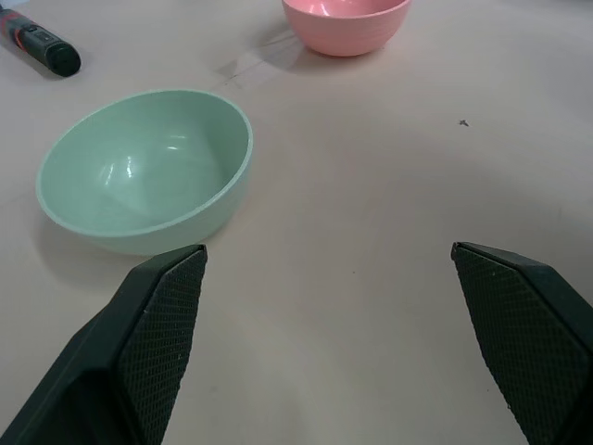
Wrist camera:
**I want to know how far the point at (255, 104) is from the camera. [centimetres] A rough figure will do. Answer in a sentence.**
I'd say 35 cm.

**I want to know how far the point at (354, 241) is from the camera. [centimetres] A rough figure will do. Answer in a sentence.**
I'd say 24 cm.

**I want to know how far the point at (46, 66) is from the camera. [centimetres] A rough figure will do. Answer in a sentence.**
I'd say 40 cm.

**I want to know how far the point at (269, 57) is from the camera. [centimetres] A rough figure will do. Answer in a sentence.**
I'd say 40 cm.

